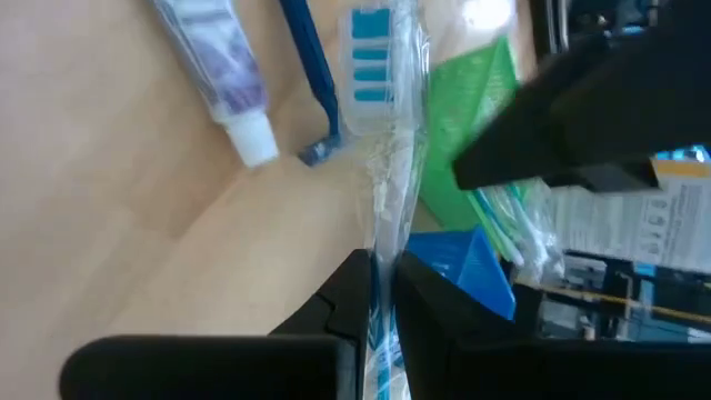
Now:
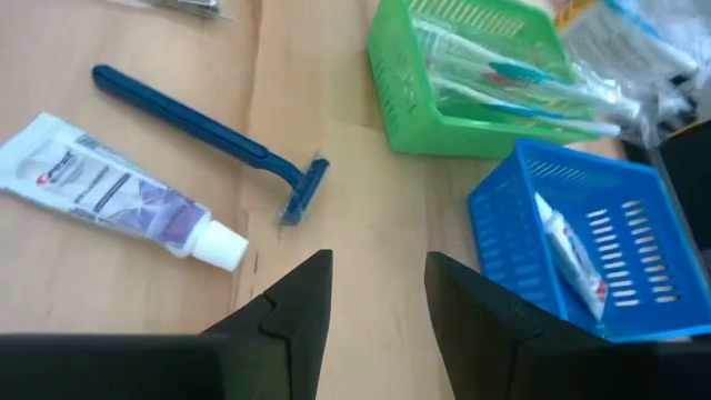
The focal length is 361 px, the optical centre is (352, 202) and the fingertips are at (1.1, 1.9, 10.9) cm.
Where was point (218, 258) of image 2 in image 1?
[245, 148]
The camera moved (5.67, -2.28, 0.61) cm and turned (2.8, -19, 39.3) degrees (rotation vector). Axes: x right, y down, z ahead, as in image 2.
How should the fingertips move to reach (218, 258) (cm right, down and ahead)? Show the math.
Match in image 1: (245, 148)
Lens distortion: small
Without the rotation = (245, 148) rotated by (-2.8, 19, -39.3) degrees = (355, 204)
Shift in x = 355 - 218 = 137 px
Pixels from centre = 355 - 352 = 3 px
Depth = (focal length * move right - pixels from centre * move ahead) / shift = (361 * 5.67 - 3 * 0.61) / 137 = (2046.87 - 1.83) / 137 = 2045.04 / 137 = 14.9 cm
Right of the camera = (x - centre x) * depth / focal length = (218 - 352) * 14.9 / 361 = -5.5 cm
Down from the camera = (y - centre y) * depth / focal length = (258 - 202) * 14.9 / 361 = 2.3 cm
From the fingertips = (right, down, depth) - fingertips = (-5.5, 2.3, 14.9) - (1.1, 1.9, 10.9) = (-6.6, 0.4, 4.0) cm
Between the fingers? no
